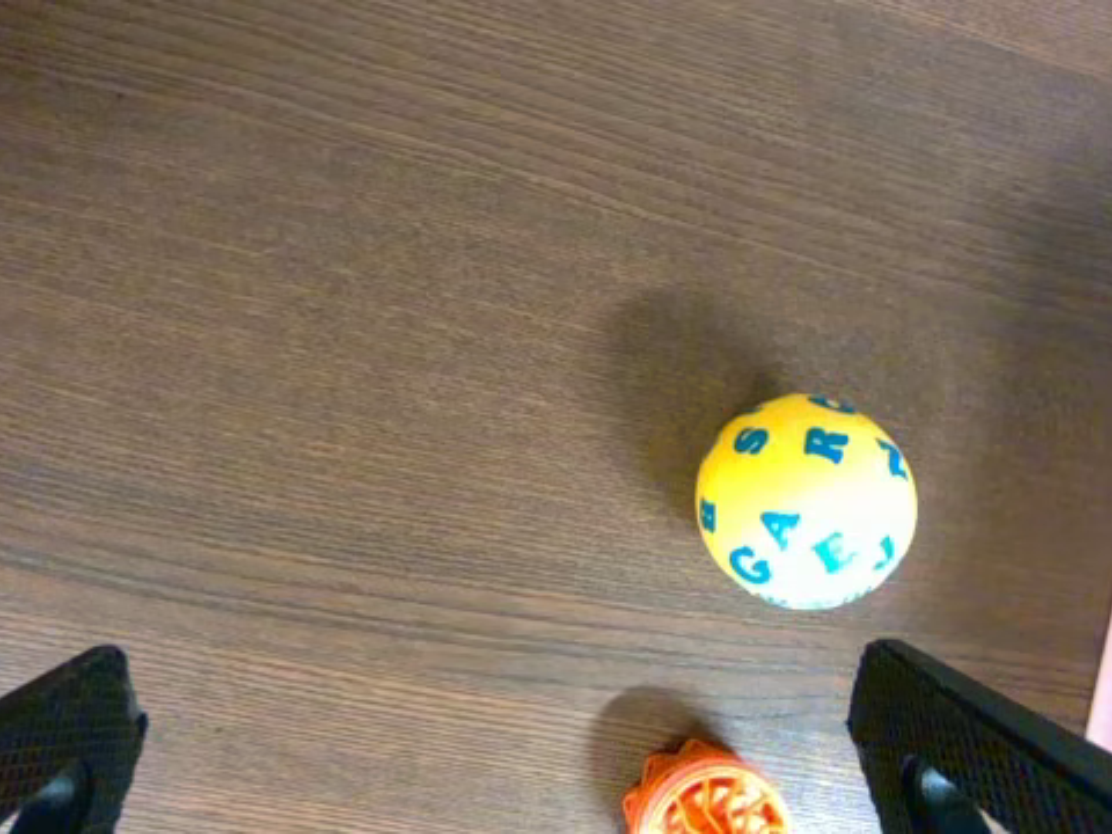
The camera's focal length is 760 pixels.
Is the yellow ball too wide to be grasped by fingers that can open only to 3 cm? Return a boolean.
Answer:
true
If someone slid the yellow ball over to the small orange ridged toy, would it travel up or down in the frame?
Answer:
down
To be horizontally centred in the wrist-camera photo, does the yellow ball need to move right or left?
Answer:
left
